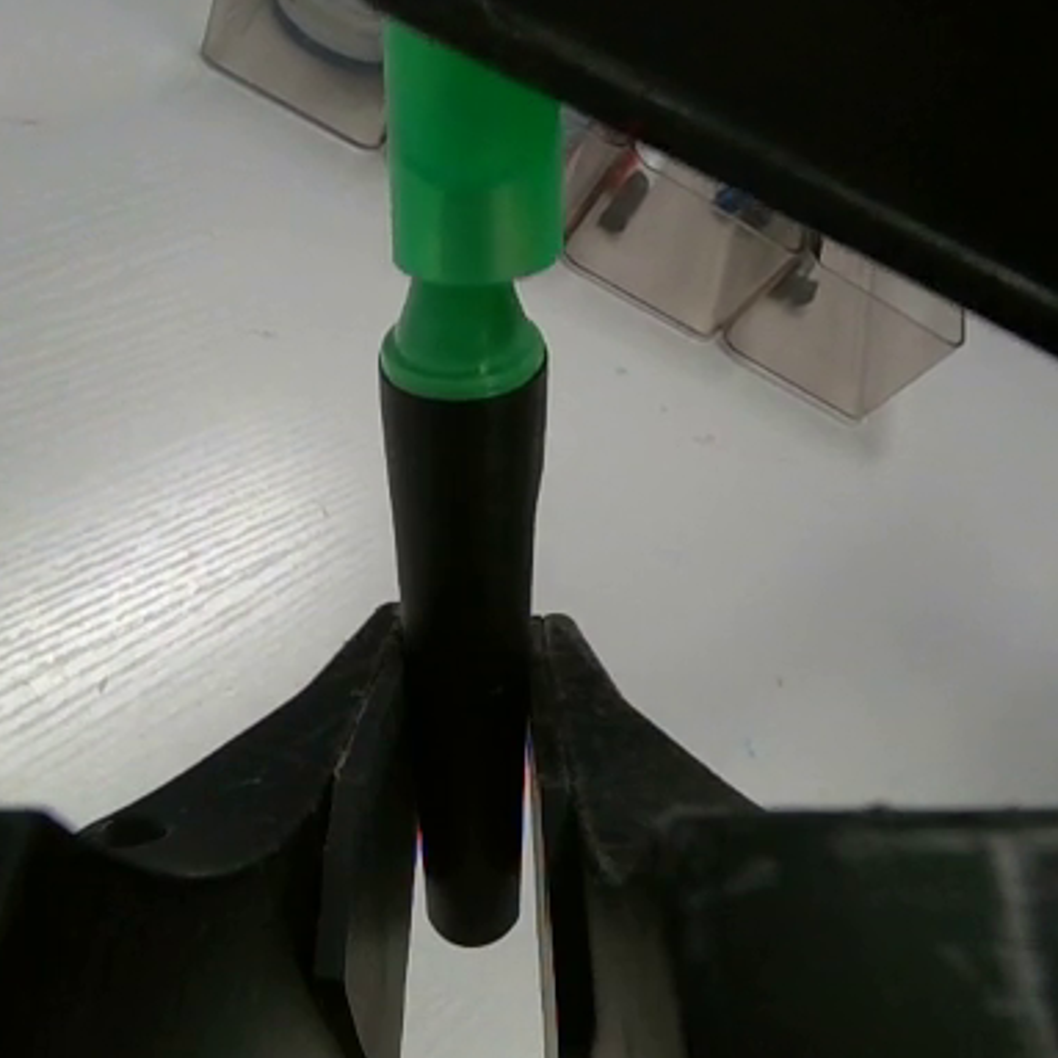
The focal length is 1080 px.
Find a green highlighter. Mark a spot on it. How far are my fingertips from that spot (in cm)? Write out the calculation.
Where the fingertips would meet: at (476, 630), depth ≈ 14.9 cm
Green highlighter: at (470, 136), depth ≈ 8.9 cm
Forward = object depth − fingertip depth = 8.9 − 14.9 = -6.0 cm
Right of the fingertips ≈ 0.2 cm
Down from the fingertips ≈ -4.7 cm
Distance = √(forward² + right² + down²) = √((-6.0)² + 0.2² + (-4.7)²) = 7.6 cm
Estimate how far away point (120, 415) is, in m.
0.326
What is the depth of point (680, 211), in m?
0.407
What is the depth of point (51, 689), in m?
0.282
